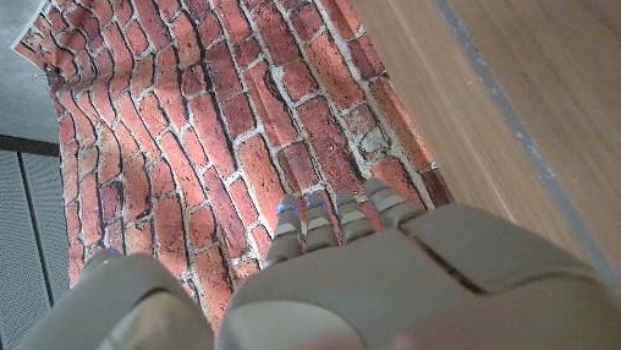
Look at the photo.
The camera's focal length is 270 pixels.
Check: pixel (139, 72) nearer than 200 centimeters to camera?
(a) No (b) Yes
(b) Yes
Which one's nearer, pixel (286, 47) or pixel (515, 9)?
(a) pixel (515, 9) (b) pixel (286, 47)
(a) pixel (515, 9)
Which one is deeper in the image, pixel (543, 39) or pixel (396, 173)?
(a) pixel (396, 173) (b) pixel (543, 39)
(a) pixel (396, 173)
